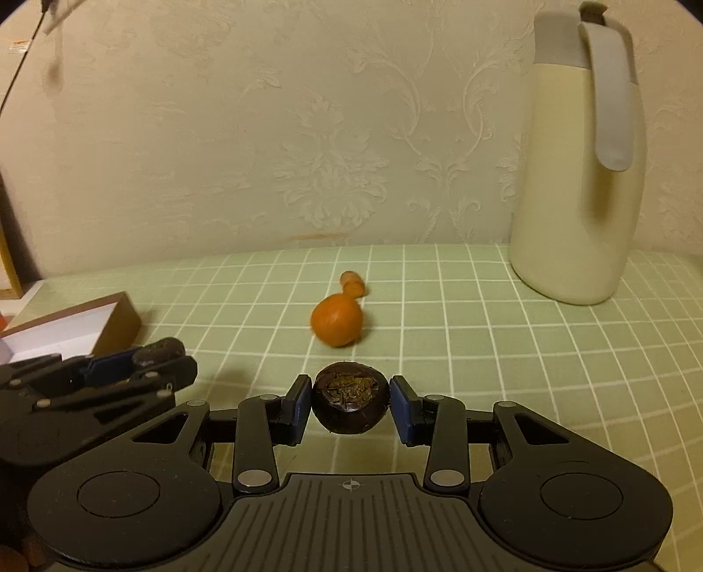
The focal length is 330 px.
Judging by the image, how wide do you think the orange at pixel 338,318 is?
Approx. 4 cm.
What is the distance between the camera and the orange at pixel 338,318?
Approx. 24 cm.
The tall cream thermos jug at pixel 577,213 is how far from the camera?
Approx. 21 cm.
